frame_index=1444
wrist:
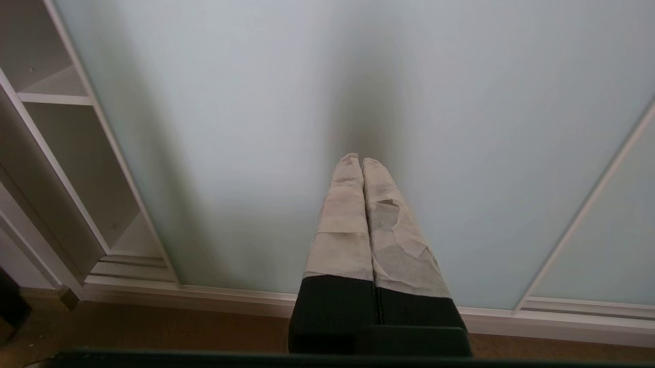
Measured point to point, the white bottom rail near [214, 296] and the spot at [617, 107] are 84.9 cm apart.
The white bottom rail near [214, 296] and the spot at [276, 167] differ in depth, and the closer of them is the spot at [276, 167].
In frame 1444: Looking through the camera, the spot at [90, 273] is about 82.2 cm away.
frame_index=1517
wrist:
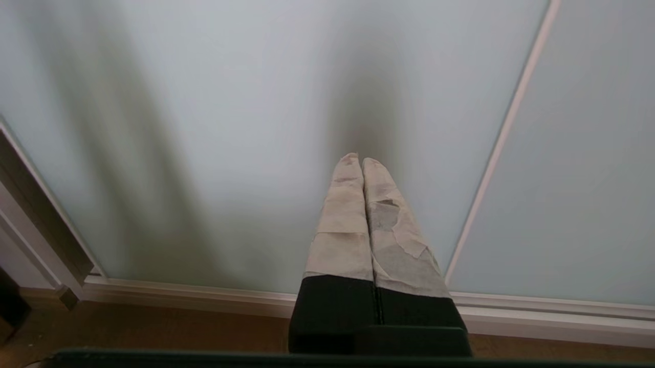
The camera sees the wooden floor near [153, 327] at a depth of 79.0 cm.
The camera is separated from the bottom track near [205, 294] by 79.0 cm.
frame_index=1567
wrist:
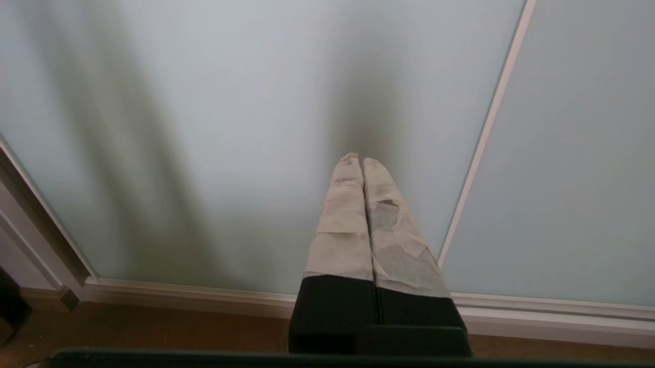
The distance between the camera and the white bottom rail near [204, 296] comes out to 79.2 cm.
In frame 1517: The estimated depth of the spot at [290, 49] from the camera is 43.8 cm.
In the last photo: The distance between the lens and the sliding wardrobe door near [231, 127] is 51.4 cm.
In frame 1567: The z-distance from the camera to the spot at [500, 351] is 80.9 cm.
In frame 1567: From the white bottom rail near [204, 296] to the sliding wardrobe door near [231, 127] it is 47.8 cm.
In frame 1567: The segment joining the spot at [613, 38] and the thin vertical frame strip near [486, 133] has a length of 18.0 cm.
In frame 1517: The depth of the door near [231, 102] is 48.9 cm.
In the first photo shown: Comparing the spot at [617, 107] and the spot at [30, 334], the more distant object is the spot at [30, 334].
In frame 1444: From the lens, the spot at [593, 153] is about 50.8 cm away.
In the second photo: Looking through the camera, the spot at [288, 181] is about 57.4 cm away.
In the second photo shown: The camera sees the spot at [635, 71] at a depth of 42.7 cm.
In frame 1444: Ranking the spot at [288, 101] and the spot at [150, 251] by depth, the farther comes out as the spot at [150, 251].
